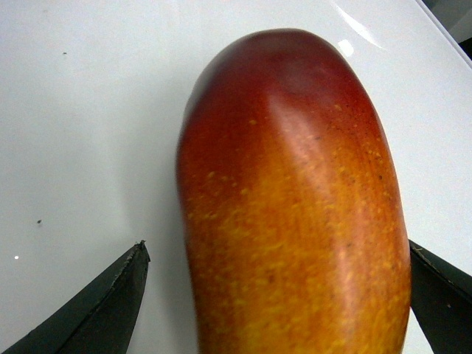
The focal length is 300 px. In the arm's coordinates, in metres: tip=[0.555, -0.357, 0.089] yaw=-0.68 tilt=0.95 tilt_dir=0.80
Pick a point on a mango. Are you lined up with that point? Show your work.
Mango: at (295, 207)
Spot straight below the gripper: (269, 250)
Gap right in the image ≈ -0.003 m
Gap up in the image ≈ 0.001 m
Image right, in the arm's axes = (cos(yaw), sin(yaw)) = (cos(-0.68), sin(-0.68)) = (0.778, -0.629)
Image up, in the arm's axes = (-sin(yaw), cos(yaw)) = (0.629, 0.778)
Move = gap right × image right + gap up × image up = -0.003 × (0.778, -0.629) + 0.001 × (0.629, 0.778) = (-0.002, 0.003) m
Goal = tip + move = (0.555, -0.357) + (-0.002, 0.003) = (0.553, -0.354) m
Length of the move = √((-0.002)² + 0.003²) = 0.004 m
Lined up (within 0.02 m)? 0.004 < 0.02, so yes
